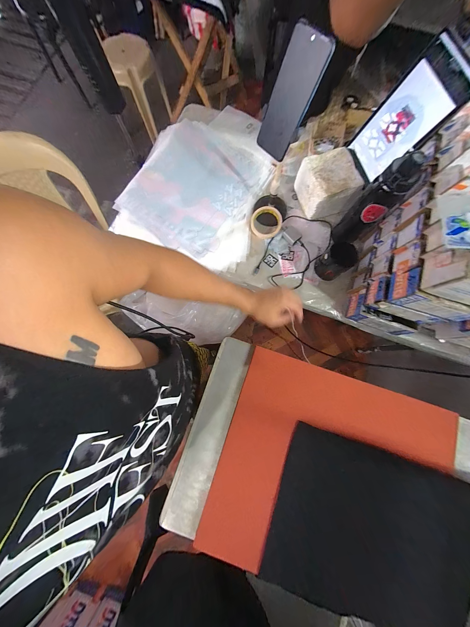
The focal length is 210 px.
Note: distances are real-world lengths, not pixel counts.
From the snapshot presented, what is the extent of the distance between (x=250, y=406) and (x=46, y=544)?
35.9 centimetres

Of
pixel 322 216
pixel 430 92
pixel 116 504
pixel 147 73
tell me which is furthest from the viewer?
pixel 147 73

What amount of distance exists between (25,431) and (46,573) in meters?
0.124

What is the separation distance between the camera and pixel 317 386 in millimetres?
459

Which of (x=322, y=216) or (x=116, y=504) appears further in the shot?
(x=322, y=216)

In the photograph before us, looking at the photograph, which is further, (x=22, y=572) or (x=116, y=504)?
(x=116, y=504)

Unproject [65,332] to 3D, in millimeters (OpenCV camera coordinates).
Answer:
(-125, 14, 154)

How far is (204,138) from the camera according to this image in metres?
0.756

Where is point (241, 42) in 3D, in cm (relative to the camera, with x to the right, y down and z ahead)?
(5.9, -230.4, 177.5)

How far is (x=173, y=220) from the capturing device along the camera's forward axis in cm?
66.3

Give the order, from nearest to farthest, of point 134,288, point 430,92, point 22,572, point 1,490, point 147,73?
point 1,490 < point 22,572 < point 134,288 < point 430,92 < point 147,73

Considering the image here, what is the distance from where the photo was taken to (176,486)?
0.424 meters

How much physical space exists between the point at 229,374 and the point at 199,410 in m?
0.101

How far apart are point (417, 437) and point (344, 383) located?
0.486ft

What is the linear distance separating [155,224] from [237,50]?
236.7cm

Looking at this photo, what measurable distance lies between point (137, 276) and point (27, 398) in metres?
0.200

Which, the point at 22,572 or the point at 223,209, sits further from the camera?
the point at 223,209

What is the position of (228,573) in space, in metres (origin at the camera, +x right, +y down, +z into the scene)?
(-0.016, 0.613, 0.492)

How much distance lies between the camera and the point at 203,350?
0.730m

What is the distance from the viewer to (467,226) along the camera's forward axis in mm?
318

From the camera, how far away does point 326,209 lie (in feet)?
2.161

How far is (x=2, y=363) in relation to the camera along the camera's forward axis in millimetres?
122

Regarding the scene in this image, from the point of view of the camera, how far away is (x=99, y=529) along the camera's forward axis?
0.630 feet
